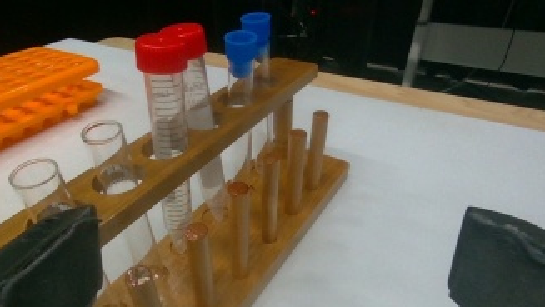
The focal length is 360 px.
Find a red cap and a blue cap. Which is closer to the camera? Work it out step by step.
Red cap: at (160, 50), depth ≈ 14.0 cm
Blue cap: at (254, 20), depth ≈ 19.5 cm
Compare the depths: 14.0 < 19.5
Closer: red cap
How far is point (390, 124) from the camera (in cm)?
35.2
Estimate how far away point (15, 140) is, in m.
0.36
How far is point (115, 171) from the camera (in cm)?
14.1
